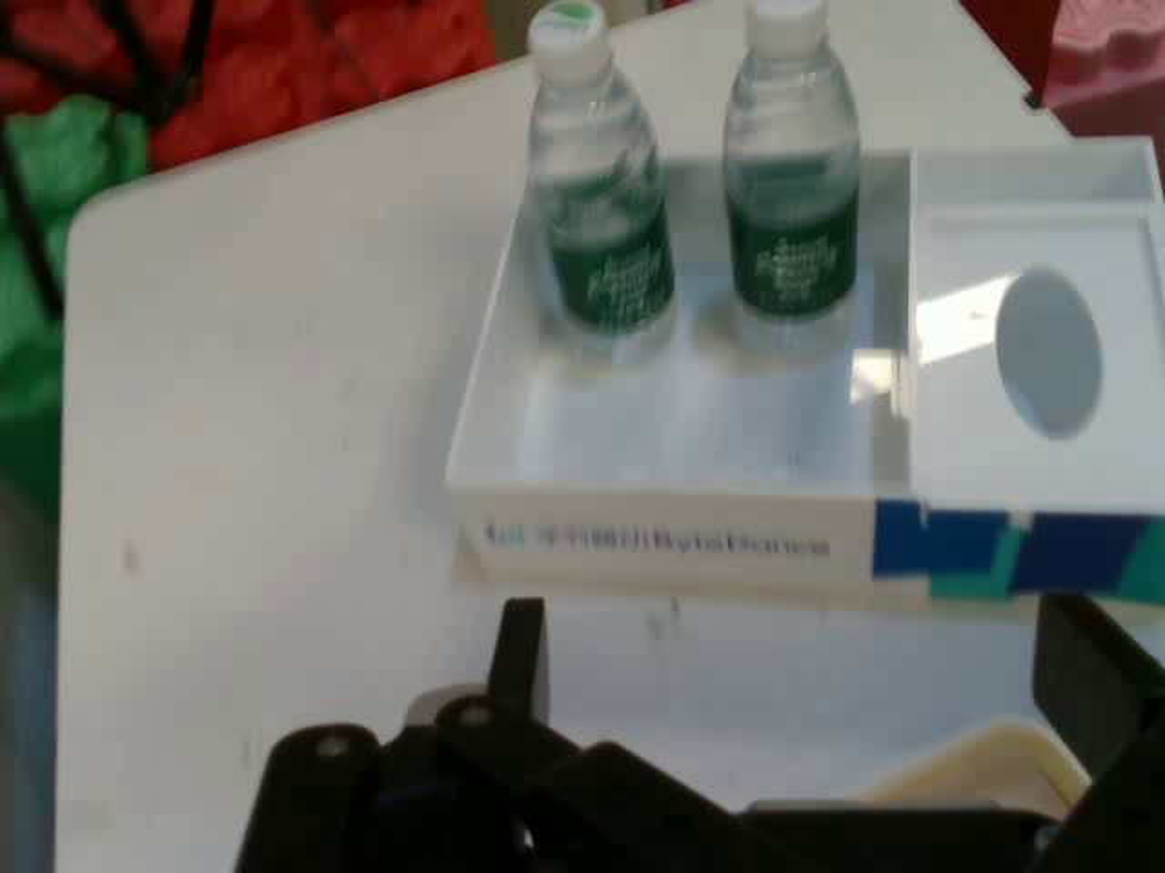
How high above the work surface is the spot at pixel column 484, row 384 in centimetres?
7 cm

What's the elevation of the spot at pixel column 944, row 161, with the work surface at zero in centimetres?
8 cm

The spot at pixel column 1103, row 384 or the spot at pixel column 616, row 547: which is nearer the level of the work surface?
The spot at pixel column 616, row 547

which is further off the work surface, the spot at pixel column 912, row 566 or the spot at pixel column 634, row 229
The spot at pixel column 634, row 229

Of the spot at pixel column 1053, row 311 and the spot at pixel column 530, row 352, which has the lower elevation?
The spot at pixel column 530, row 352

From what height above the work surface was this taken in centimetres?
45 cm

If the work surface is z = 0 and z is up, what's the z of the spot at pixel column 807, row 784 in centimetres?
0 cm

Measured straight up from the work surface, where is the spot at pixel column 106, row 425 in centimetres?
0 cm

